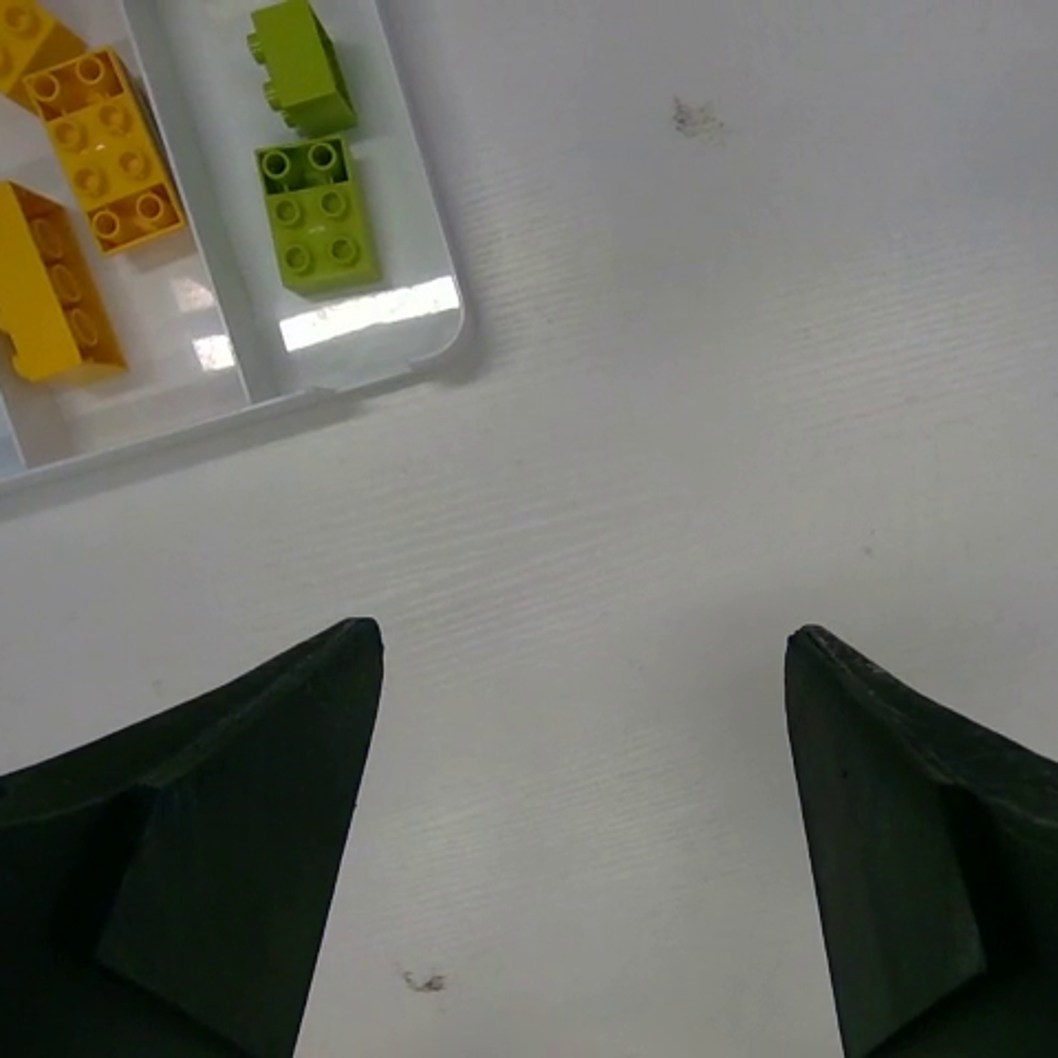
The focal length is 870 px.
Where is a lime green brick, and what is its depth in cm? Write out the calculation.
Pixel: (305, 87)
Edge pixels: (265, 81), (336, 57)
Apparent size = √((336 - 265)² + (81 - 57)²) = 75 px
True size ≈ 2.4 cm
Depth = focal length × true size / apparent size = 870 × 2.4 / 75 = 27.8 cm
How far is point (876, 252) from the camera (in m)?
0.325
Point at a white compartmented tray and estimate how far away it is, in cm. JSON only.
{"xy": [223, 347], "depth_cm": 31.7}
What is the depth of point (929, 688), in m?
0.345
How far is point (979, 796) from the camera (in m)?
0.076
